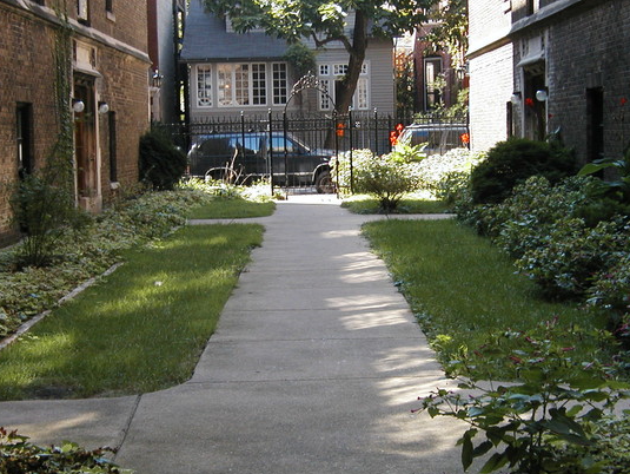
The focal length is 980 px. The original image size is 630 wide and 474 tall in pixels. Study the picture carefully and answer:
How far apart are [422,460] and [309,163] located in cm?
2299

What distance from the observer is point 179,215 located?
19565mm

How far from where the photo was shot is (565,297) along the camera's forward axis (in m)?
9.73

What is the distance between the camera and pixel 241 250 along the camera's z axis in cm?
1441

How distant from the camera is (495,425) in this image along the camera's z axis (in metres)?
4.98

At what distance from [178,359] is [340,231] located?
9348mm

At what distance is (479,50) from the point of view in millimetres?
25187

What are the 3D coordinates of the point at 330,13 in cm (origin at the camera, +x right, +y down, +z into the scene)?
(56, -819, 3586)

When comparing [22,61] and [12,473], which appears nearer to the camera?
[12,473]

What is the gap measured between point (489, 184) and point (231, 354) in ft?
29.4

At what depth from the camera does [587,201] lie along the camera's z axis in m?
11.9

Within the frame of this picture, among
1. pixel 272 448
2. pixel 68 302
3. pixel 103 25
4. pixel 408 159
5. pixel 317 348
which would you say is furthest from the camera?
pixel 408 159

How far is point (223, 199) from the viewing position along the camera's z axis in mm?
24484

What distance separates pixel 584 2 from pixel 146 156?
41.8 ft

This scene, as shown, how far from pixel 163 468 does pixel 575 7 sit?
12820mm

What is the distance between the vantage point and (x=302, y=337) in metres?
8.83

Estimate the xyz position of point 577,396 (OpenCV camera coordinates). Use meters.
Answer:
(1.21, 0.74, 4.53)

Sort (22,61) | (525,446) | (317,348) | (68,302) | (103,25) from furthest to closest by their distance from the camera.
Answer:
(103,25) → (22,61) → (68,302) → (317,348) → (525,446)

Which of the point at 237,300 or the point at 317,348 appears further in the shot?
the point at 237,300

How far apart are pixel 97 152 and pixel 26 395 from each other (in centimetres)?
1314

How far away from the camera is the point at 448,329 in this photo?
28.3 feet

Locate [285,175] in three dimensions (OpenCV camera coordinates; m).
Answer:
(-0.82, -1.71, 27.05)

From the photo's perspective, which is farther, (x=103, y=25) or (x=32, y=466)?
(x=103, y=25)
